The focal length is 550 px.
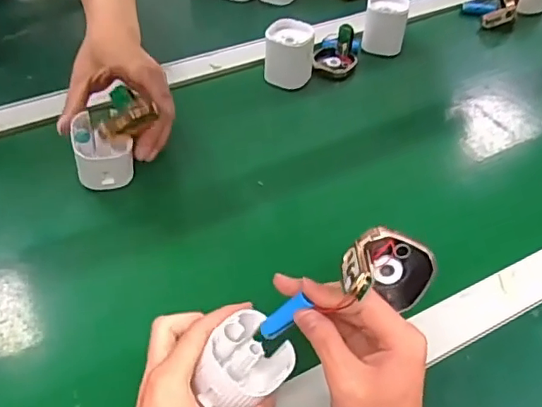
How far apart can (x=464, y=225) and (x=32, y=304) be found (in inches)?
43.44

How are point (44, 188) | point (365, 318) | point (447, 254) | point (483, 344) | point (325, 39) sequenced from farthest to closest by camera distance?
point (447, 254)
point (325, 39)
point (44, 188)
point (483, 344)
point (365, 318)

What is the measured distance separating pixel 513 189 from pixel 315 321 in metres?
1.051

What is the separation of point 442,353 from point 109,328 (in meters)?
0.295

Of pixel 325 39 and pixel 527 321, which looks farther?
pixel 325 39

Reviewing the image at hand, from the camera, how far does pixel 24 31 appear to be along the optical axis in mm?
753

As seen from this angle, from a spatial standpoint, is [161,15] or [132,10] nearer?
[132,10]

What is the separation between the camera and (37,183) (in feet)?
1.881

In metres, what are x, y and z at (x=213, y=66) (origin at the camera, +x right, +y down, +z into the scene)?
(-0.075, -0.180, 0.726)

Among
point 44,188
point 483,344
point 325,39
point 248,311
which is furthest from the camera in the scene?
point 325,39

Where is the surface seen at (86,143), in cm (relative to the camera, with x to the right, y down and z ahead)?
(-17.6, -5.8, 53.0)

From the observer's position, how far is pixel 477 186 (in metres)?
1.322

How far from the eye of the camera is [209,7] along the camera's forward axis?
900 millimetres

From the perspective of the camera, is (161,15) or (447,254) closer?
(161,15)

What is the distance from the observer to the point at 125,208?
567 millimetres

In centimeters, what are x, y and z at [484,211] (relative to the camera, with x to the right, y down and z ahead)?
(50.7, 1.9, 131.7)

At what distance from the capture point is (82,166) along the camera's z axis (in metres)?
0.540

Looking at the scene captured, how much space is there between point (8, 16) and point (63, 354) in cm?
51.9

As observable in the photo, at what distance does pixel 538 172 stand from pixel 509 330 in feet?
2.833

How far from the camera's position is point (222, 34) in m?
0.916

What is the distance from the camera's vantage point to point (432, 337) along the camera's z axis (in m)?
0.459

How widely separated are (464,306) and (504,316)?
0.109ft

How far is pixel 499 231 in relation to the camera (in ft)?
4.264
